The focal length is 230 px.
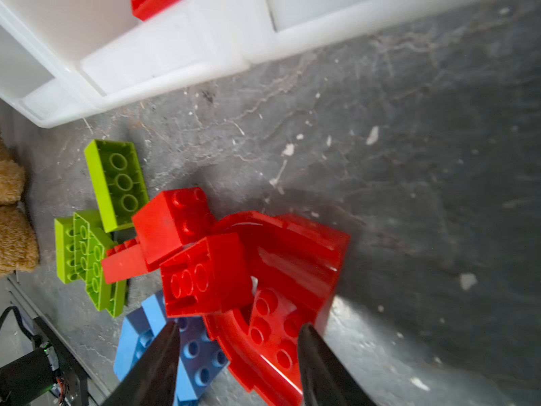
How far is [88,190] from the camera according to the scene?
0.224m

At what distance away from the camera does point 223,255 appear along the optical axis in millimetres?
107

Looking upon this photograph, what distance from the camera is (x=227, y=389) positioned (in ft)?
0.525

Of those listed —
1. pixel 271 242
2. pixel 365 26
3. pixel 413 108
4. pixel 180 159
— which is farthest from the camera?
pixel 180 159

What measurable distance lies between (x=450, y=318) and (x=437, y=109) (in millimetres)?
75

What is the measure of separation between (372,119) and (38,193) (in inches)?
17.19

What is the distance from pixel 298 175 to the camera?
11.7 cm

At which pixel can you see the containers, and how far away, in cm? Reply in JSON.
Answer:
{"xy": [146, 59], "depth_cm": 10.5}

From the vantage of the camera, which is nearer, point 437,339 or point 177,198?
point 437,339

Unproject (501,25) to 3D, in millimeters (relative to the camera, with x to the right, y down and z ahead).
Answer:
(73, -53, 82)

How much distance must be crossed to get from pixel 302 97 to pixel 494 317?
0.358 ft

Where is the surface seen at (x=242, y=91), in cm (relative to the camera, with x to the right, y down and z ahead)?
(-1.6, -5.8, 12.6)

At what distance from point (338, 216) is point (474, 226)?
0.046 m

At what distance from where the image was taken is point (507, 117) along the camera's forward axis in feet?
0.276

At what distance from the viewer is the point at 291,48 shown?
8.2cm

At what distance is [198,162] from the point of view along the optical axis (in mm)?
146

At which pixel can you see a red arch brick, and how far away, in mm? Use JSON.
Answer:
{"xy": [283, 316], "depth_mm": 105}

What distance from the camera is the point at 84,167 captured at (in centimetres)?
22.2

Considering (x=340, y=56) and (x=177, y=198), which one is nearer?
(x=340, y=56)
